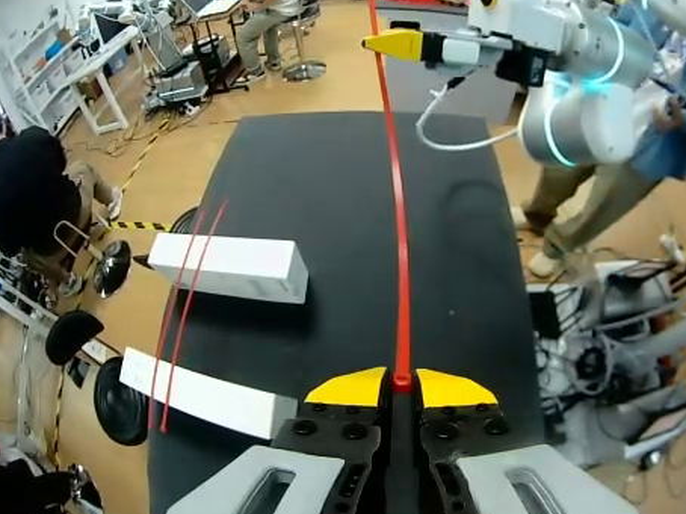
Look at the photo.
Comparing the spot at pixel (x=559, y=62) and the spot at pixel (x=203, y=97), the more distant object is the spot at pixel (x=203, y=97).
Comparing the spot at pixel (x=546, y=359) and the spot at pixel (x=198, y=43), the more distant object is the spot at pixel (x=198, y=43).
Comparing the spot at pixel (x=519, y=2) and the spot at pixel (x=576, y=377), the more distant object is the spot at pixel (x=576, y=377).
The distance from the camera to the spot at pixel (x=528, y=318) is 48.6 cm.
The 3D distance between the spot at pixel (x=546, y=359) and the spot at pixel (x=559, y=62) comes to 112.7 cm.
